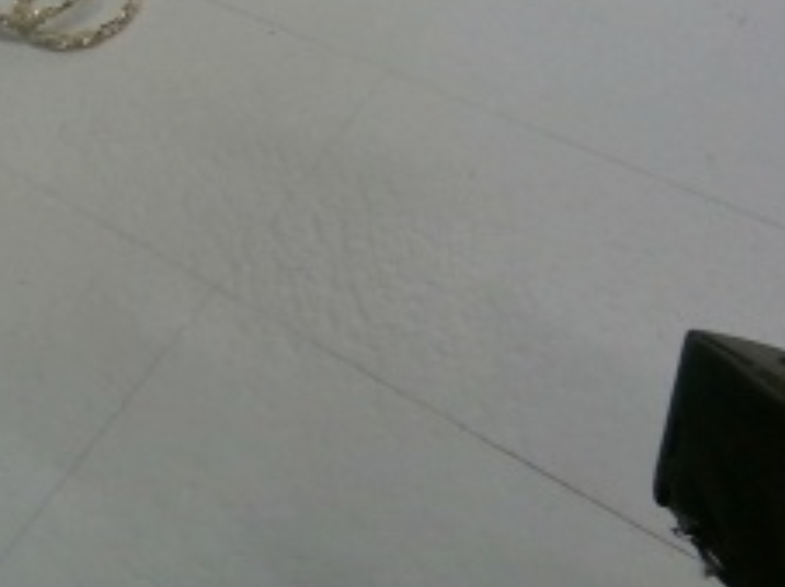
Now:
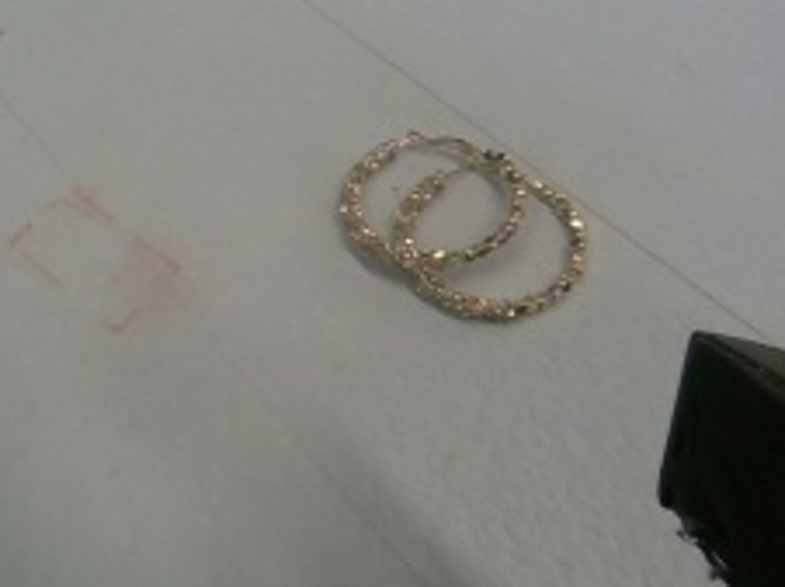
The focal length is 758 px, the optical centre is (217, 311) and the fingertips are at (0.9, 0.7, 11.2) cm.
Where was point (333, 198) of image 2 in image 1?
out of view
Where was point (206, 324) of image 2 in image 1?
out of view
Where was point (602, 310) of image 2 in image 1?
[152, 24]
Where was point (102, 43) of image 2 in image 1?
out of view
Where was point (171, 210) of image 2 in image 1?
out of view
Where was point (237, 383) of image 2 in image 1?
out of view
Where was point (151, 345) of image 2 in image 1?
out of view
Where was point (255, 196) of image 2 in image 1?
out of view
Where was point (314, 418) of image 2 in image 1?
out of view
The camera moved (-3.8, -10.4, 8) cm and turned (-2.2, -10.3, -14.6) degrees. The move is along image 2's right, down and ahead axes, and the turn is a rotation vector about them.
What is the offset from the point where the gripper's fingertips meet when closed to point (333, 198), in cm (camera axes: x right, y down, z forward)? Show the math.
In image 1: out of view, so can't triangulate
Depth ≈ 19.7 cm
Right of the camera = (x - centre x) * depth / focal length = (333 - 217) * 19.7 / 758 = 3.0 cm
Down from the camera = (y - centre y) * depth / focal length = (198 - 311) * 19.7 / 758 = -2.9 cm
From the fingertips = (right, down, depth) - fingertips = (3.0, -2.9, 19.7) - (0.9, 0.7, 11.2) = (2.1, -3.6, 8.5) cm
Between the fingers? no
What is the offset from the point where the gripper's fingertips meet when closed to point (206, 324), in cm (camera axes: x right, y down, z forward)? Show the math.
In image 1: out of view, so can't triangulate
Depth ≈ 18.5 cm
Right of the camera = (x - centre x) * depth / focal length = (206 - 217) * 18.5 / 758 = -0.3 cm
Down from the camera = (y - centre y) * depth / focal length = (324 - 311) * 18.5 / 758 = 0.3 cm
From the fingertips = (right, down, depth) - fingertips = (-0.3, 0.3, 18.5) - (0.9, 0.7, 11.2) = (-1.2, -0.4, 7.3) cm
Between the fingers? no
